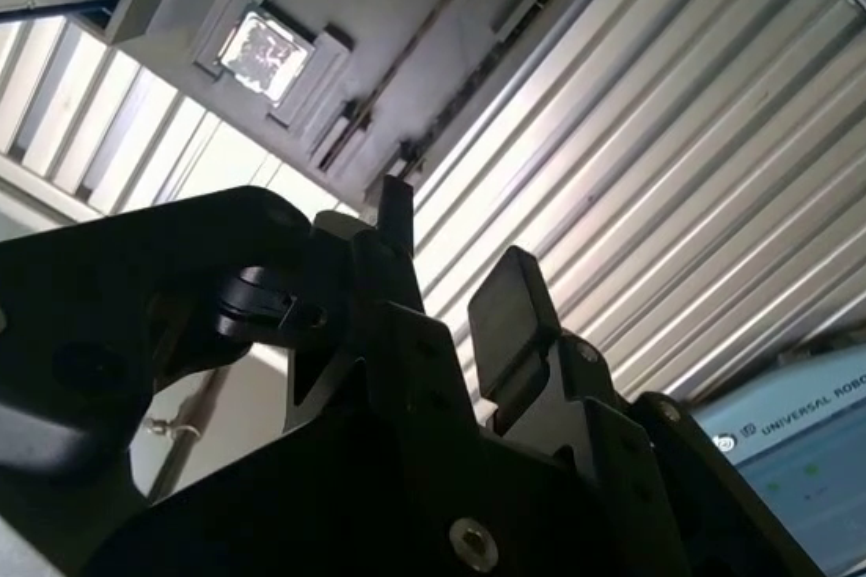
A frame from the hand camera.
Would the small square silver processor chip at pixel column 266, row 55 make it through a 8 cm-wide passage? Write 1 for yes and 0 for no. 1
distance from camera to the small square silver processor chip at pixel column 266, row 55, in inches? 12.0
